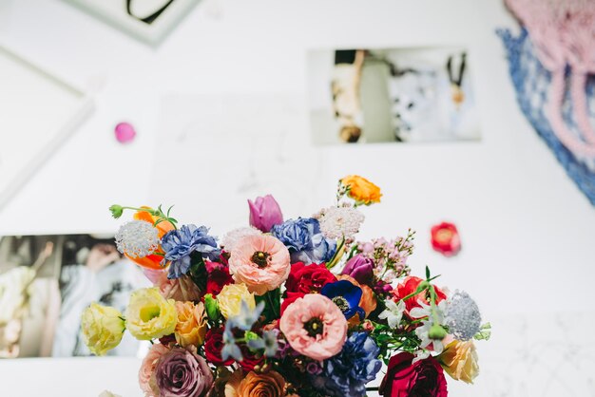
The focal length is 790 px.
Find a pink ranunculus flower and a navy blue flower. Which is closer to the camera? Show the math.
Pink ranunculus flower: pixel (315, 327), depth ≈ 75.6 cm
Navy blue flower: pixel (305, 240), depth ≈ 83.5 cm
Compare the depths: 75.6 < 83.5
Closer: pink ranunculus flower
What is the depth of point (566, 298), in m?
1.135
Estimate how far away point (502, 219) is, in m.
1.201
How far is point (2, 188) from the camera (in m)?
1.160
